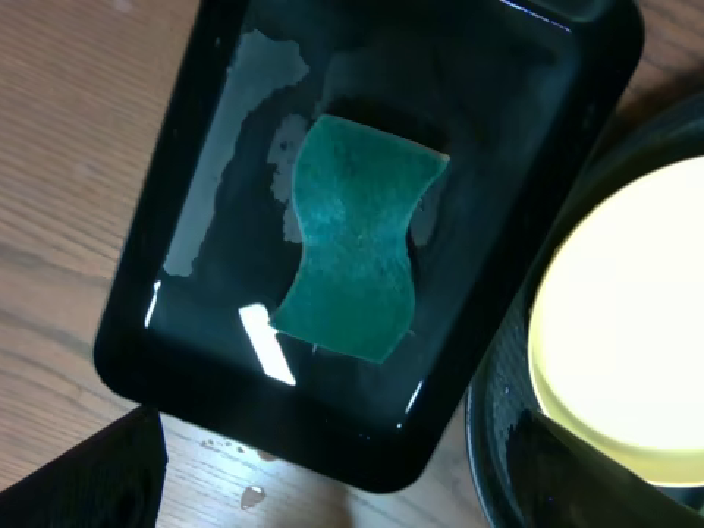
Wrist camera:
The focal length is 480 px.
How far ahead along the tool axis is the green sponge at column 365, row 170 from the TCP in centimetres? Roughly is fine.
15cm
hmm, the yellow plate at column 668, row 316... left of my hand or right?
right
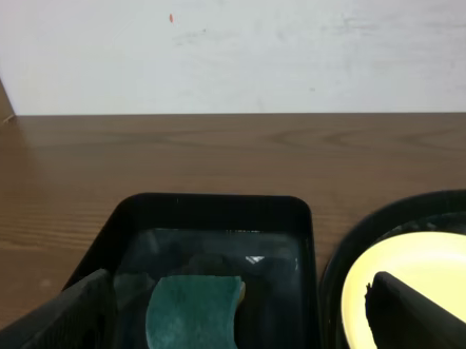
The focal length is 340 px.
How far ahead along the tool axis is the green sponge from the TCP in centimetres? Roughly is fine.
11cm
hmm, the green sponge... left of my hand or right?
left
